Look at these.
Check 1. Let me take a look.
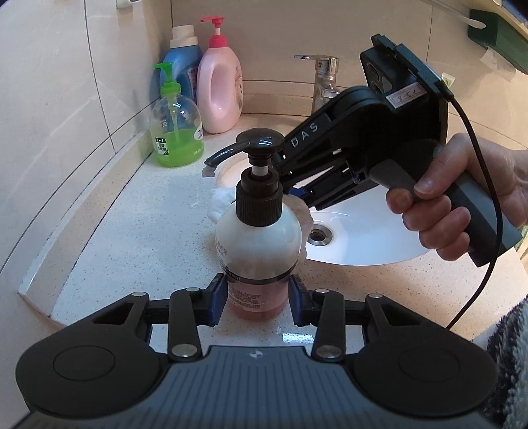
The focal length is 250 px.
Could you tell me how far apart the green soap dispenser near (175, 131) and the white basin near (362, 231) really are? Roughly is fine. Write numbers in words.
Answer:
Thirty centimetres.
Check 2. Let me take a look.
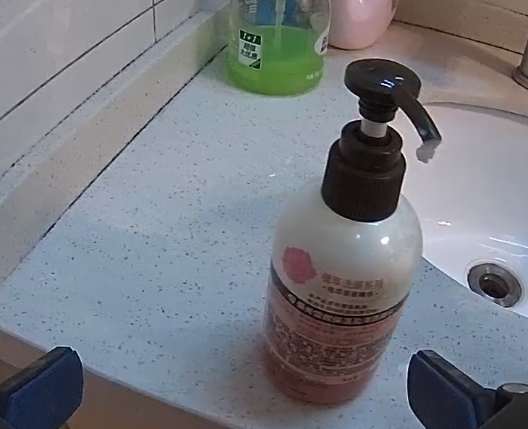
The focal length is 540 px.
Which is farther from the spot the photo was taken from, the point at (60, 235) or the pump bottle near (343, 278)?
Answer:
The point at (60, 235).
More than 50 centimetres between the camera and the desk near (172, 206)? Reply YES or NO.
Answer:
NO.
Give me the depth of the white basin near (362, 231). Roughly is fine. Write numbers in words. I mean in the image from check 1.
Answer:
Twenty-eight centimetres.
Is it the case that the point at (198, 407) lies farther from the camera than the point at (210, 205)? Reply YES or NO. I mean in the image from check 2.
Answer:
NO.
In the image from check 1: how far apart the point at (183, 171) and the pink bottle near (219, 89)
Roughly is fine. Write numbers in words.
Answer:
Seventeen centimetres.
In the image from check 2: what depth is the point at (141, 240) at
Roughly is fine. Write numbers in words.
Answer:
Thirty-one centimetres.
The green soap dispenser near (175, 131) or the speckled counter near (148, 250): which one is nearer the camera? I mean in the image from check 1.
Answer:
The speckled counter.
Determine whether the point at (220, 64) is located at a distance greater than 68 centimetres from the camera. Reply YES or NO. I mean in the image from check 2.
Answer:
NO.
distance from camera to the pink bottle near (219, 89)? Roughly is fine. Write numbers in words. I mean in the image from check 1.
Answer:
Forty centimetres.
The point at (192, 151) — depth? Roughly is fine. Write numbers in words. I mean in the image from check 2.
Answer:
Thirty-eight centimetres.
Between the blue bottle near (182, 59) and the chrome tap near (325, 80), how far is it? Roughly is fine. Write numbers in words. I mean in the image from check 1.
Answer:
Twenty-seven centimetres.
